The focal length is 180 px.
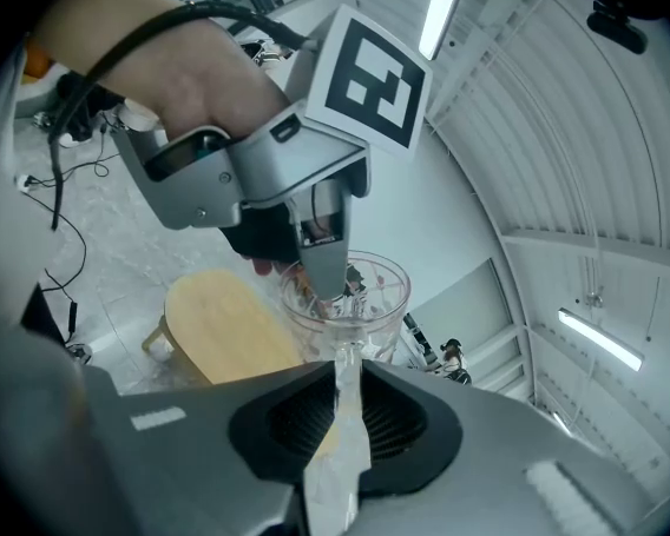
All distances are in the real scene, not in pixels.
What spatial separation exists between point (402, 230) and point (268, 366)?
2.16 metres

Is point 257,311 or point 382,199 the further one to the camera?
point 382,199

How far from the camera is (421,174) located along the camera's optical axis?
2.04 meters

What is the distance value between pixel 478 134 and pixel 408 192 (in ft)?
3.66

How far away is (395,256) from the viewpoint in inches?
91.30

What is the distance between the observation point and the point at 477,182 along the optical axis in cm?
174.2

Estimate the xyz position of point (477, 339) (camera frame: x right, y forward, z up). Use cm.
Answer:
(250.8, 245.9, -127.6)

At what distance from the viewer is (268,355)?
0.72 m

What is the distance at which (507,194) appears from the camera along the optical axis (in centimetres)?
151.1

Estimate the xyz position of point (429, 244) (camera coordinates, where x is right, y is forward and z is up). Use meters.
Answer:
(1.281, 2.208, 0.329)

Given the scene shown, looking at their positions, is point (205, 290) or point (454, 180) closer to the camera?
point (205, 290)

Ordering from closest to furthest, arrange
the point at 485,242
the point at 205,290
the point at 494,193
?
1. the point at 205,290
2. the point at 494,193
3. the point at 485,242

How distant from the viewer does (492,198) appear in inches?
68.34

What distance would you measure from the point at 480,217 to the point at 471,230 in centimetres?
24.7

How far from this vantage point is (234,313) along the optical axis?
27.79 inches

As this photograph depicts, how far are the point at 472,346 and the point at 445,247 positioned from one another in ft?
6.49

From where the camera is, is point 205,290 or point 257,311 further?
point 257,311

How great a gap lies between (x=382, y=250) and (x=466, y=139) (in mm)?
1829

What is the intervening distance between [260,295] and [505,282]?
3400 mm

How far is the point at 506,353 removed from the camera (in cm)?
238.9

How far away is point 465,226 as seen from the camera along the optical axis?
207.1cm

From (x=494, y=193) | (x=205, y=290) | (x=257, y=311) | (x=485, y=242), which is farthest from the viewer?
(x=485, y=242)

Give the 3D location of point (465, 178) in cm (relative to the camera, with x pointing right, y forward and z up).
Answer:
(175.7, 193.7, 125.6)
